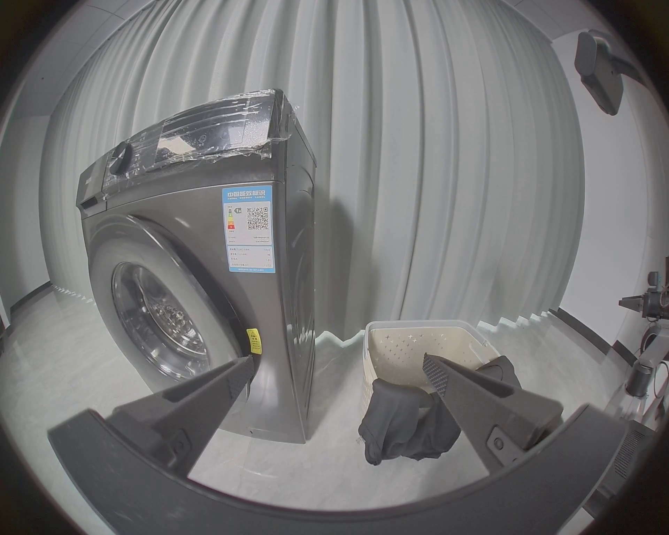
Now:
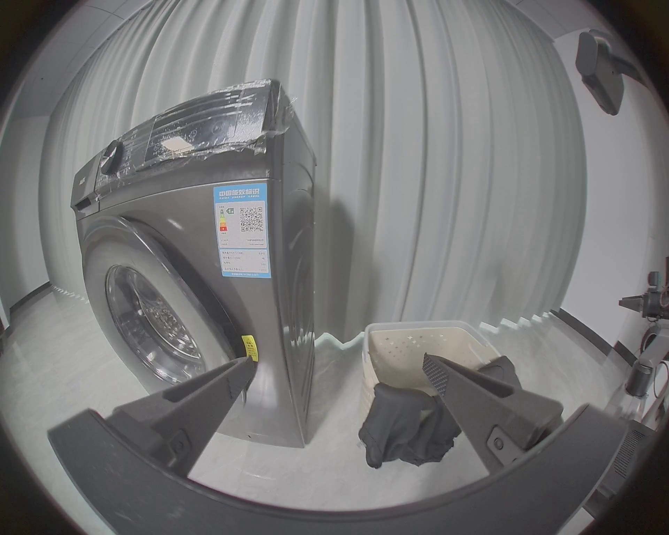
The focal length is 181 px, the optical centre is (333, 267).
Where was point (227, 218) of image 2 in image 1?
[234, 217]
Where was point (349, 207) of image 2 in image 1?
[348, 207]
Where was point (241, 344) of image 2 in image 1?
[246, 337]
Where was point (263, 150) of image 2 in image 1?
[269, 156]
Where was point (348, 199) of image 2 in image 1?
[347, 199]
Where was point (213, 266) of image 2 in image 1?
[220, 262]
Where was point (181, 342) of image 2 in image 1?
[185, 338]
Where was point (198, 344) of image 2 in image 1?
[205, 338]
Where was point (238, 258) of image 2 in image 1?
[245, 254]
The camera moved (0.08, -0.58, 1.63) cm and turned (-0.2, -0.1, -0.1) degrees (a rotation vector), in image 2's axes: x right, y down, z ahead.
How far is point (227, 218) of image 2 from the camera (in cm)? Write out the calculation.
In image 1: (234, 217)
Lens distortion: too large to triangulate
Estimated depth ≈ 18.5 cm
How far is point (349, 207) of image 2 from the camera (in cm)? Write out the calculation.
In image 1: (348, 207)
Lens distortion: small
With the camera's turn undone = (348, 207) rotated by (0.2, 0.1, 0.1) degrees = (348, 206)
Parallax in x = 348 − 349 = -1 px, too small to triangulate
Estimated depth ≈ 68.8 cm
